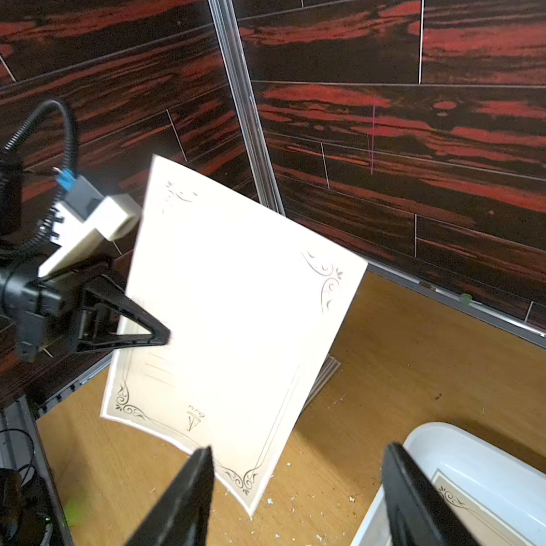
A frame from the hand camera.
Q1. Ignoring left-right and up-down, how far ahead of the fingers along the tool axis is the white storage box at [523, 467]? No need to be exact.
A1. 19 cm

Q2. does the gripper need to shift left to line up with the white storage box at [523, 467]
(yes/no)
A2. no

